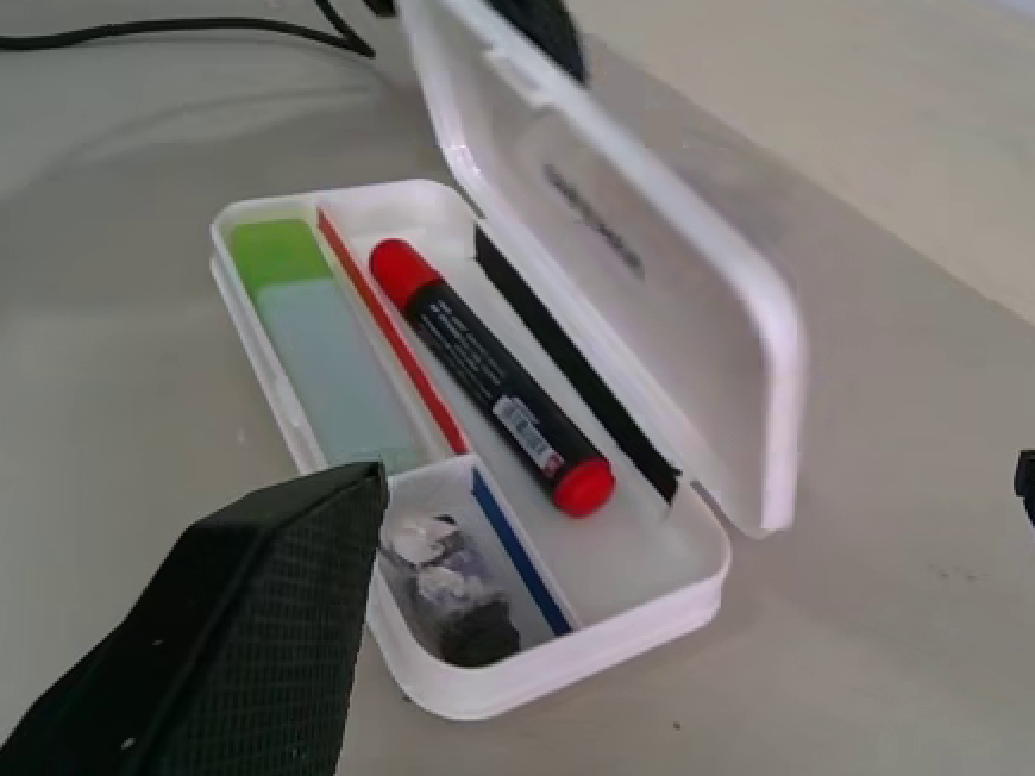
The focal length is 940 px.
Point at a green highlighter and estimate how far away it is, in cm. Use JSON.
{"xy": [355, 415], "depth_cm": 26.1}
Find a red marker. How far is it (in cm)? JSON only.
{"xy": [546, 439], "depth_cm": 25.0}
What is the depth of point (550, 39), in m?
0.31
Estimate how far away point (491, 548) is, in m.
0.24
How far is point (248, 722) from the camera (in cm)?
6.8
